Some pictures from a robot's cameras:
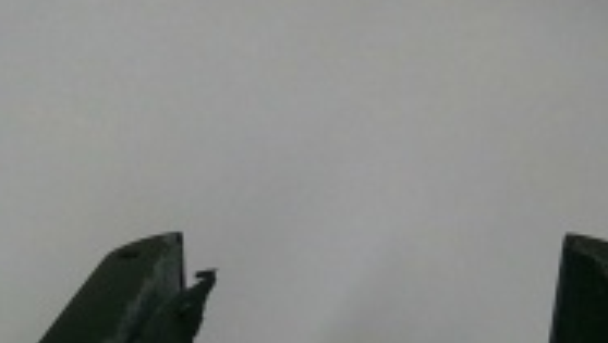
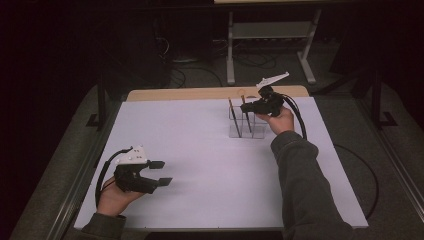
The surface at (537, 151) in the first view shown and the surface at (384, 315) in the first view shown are 8.8 cm apart.
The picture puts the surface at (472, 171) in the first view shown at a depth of 24.3 cm.
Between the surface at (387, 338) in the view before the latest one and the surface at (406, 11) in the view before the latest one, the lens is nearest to the surface at (387, 338) in the view before the latest one.
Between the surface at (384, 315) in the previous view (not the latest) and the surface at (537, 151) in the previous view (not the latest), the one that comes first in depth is the surface at (384, 315) in the previous view (not the latest).
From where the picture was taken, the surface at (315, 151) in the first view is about 24.3 cm away.
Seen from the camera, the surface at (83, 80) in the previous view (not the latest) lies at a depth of 25.6 cm.
